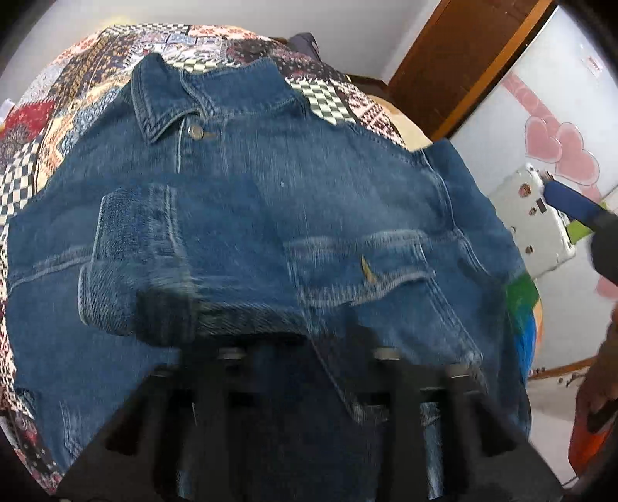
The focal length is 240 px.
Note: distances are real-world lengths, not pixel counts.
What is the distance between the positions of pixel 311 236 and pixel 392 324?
9.1 cm

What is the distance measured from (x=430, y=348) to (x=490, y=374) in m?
0.063

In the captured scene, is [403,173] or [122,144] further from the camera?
[403,173]

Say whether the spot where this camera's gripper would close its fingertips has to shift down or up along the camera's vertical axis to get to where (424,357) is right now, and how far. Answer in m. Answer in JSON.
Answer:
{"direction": "down", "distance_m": 0.041}

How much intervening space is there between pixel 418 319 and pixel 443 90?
196.6 cm

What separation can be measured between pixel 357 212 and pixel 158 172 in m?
0.178

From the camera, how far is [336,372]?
0.129m

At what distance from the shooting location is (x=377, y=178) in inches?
9.52

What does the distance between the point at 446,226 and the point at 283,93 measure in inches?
9.18

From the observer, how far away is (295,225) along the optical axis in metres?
0.187

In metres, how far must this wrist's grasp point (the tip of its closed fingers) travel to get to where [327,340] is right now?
0.031

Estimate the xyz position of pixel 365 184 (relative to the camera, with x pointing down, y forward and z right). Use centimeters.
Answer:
(-6.5, 23.3, 5.8)

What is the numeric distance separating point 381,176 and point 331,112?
0.413ft

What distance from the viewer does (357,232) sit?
0.202m

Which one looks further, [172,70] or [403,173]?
[403,173]

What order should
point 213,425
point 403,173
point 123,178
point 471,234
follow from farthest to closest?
point 403,173 > point 471,234 > point 123,178 > point 213,425

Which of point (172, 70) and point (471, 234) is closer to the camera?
point (172, 70)

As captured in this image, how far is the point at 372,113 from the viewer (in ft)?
1.024

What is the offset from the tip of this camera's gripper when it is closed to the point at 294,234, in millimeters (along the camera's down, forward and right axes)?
(-45, 52, -11)

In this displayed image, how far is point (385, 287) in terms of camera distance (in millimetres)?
169

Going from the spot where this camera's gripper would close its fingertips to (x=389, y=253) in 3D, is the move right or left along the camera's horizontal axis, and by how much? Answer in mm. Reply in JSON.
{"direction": "right", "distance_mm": 68}

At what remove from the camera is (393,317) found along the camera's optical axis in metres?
0.162

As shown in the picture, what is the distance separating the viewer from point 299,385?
0.120m

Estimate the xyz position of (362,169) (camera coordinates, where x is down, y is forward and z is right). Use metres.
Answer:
(-0.085, 0.241, 0.057)

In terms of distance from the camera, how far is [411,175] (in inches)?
9.95

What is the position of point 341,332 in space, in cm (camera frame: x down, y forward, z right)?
(5.6, 15.0, 2.1)

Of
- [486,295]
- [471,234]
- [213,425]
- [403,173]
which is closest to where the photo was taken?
[213,425]
